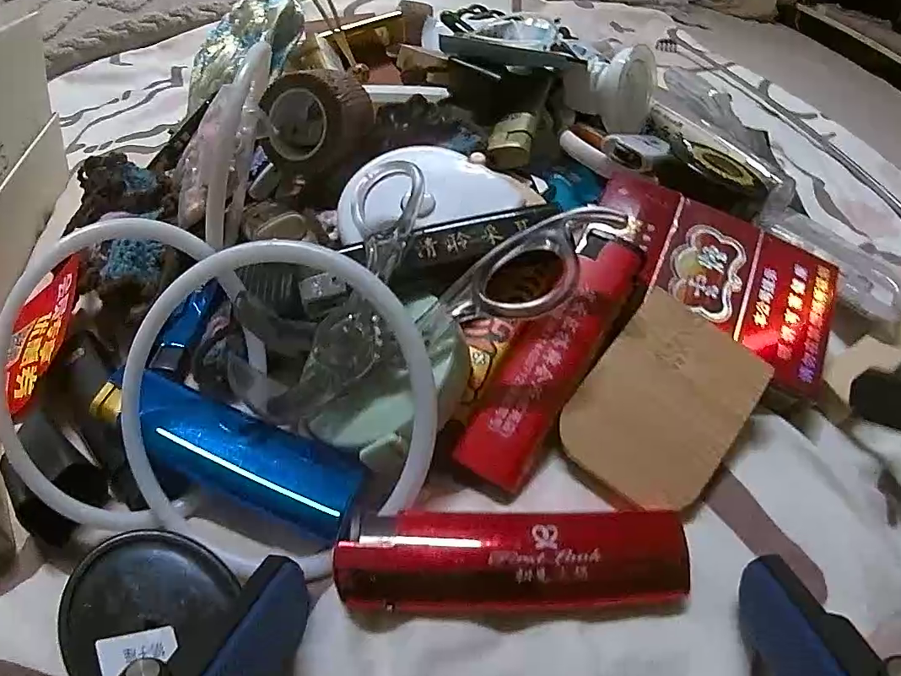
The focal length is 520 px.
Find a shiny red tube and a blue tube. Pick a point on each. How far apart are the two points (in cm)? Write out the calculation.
Shiny red tube: pixel (513, 570), depth ≈ 10.7 cm
Blue tube: pixel (247, 459), depth ≈ 11.5 cm
Offset in the image plane ≈ 6.9 cm
Depth offset = 11.5 − 10.7 = 0.8 cm
Straight-line distance = √(offset in the image plane² + depth offset²) = √(6.9² + 0.8²) = 6.9 cm
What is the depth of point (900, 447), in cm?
15.3
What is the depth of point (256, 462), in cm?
11.6
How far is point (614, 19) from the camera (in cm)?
48.6
